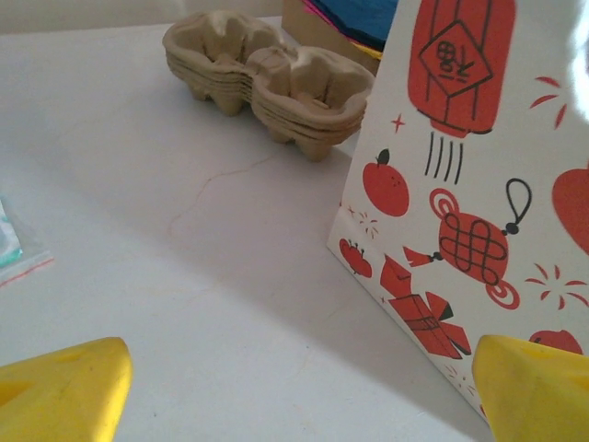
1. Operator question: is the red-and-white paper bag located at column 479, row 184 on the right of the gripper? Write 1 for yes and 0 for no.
1
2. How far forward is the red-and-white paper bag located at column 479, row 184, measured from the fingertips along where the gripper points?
roughly 0.078 m
